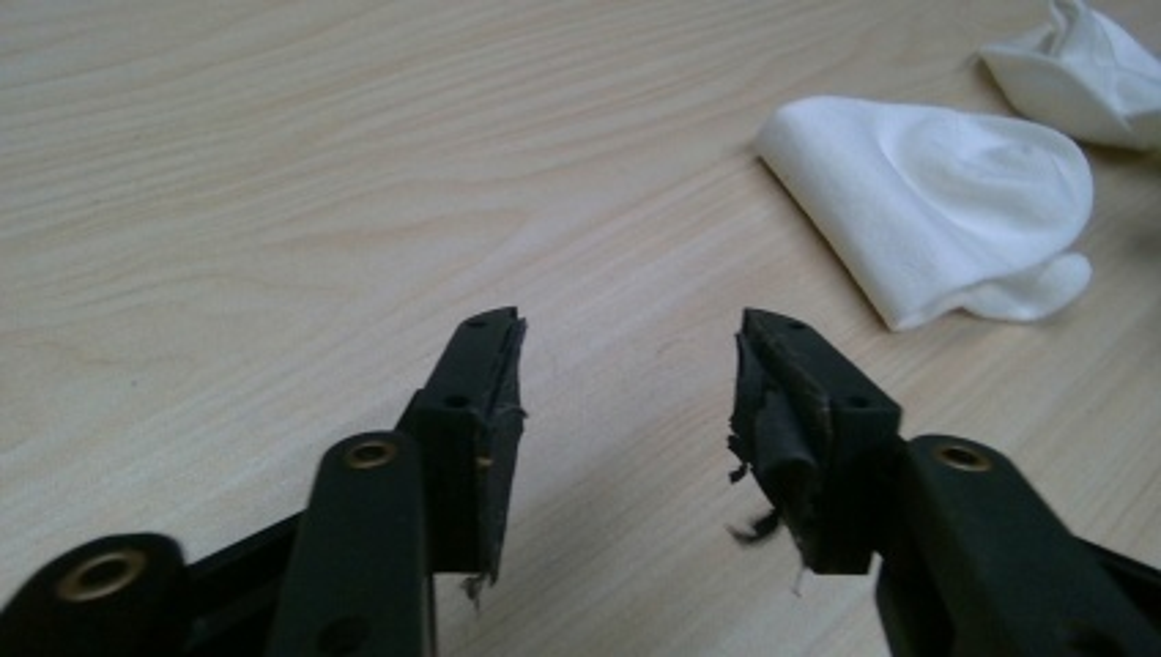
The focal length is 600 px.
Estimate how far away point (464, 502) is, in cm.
7.6
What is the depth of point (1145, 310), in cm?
19.7
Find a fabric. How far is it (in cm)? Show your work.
Position in the image: (940, 192)
Endpoints: (806, 211), (1085, 221)
Span in pixels = sqrt((1085 - 806)**2 + (221 - 211)**2) = 279 px
Real span ~ 8.4 cm
Depth = focal length * real span / span in pixels = 600 * 8.4 / 279 = 18.1 cm
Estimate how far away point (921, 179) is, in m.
0.191
